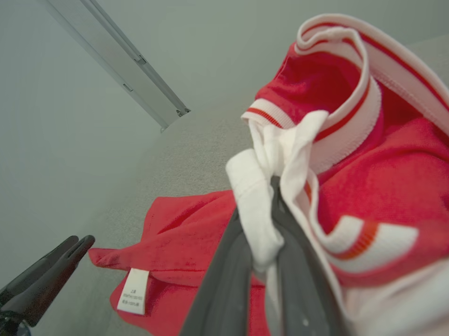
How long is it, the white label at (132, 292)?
3.3 centimeters

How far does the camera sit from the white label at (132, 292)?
18.3 centimeters

